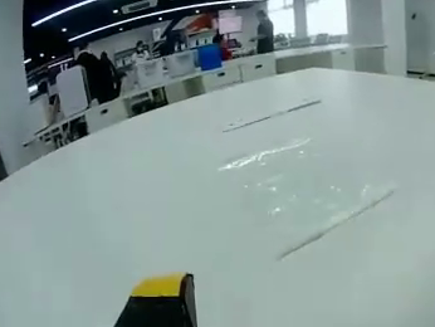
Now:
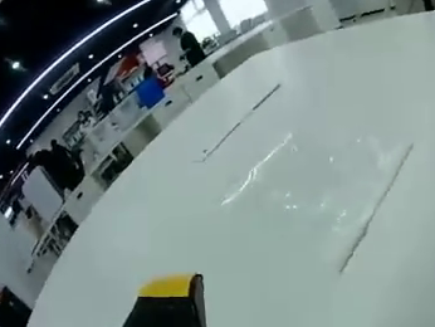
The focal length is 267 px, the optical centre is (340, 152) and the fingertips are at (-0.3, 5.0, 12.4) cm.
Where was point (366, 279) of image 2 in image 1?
[297, 272]
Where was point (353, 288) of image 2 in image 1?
[283, 274]
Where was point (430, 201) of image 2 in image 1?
[385, 237]
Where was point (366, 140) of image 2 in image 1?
[363, 171]
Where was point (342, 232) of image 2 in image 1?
[299, 230]
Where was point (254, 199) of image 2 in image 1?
[246, 178]
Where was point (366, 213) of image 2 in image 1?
[328, 223]
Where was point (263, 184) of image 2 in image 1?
[261, 168]
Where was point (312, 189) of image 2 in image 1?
[297, 188]
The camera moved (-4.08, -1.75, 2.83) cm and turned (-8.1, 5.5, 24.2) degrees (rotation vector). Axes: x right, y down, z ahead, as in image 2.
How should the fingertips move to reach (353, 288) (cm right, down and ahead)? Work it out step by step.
Match in image 1: (283, 274)
Lens distortion: large, but it mostly cancels out here
Corrected for the turn = (283, 274) rotated by (8.1, -5.5, -24.2) degrees = (306, 250)
Disparity in x = 306 − 353 = -47 px
Pixels from centre = 306 − 340 = -34 px
Depth = (focal length × move right − pixels from centre × move ahead) / disparity = (267 × (-4.08) − (-34) × 2.83) / (-47) = (-1089.36 − (-96.22)) / (-47) = -993.14 / (-47) = 21.1 cm
Right of the camera ≈ 1.1 cm
Down from the camera ≈ 11.8 cm
From the fingertips = (right, down, depth) − fingertips = (1.1, 11.8, 21.1) − (-0.3, 5.0, 12.4) = (1.4, 6.8, 8.7) cm
Between the fingers? no
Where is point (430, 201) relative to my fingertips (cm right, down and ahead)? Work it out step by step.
Match in image 1: (385, 237)
Lens distortion: small
Corrected for the turn = (385, 237) rotated by (8.1, -5.5, -24.2) degrees = (381, 178)
Disparity in x = 381 − 430 = -49 px
Pixels from centre = 381 − 340 = 41 px
Depth = (focal length × move right − pixels from centre × move ahead) / disparity = (267 × (-4.08) − 41 × 2.83) / (-49) = (-1089.36 − 116.03) / (-49) = -1205.39 / (-49) = 24.6 cm
Right of the camera ≈ 8.7 cm
Down from the camera ≈ 4.8 cm
From the fingertips = (right, down, depth) − fingertips = (8.7, 4.8, 24.6) − (-0.3, 5.0, 12.4) = (9.0, -0.2, 12.2) cm
Between the fingers? no
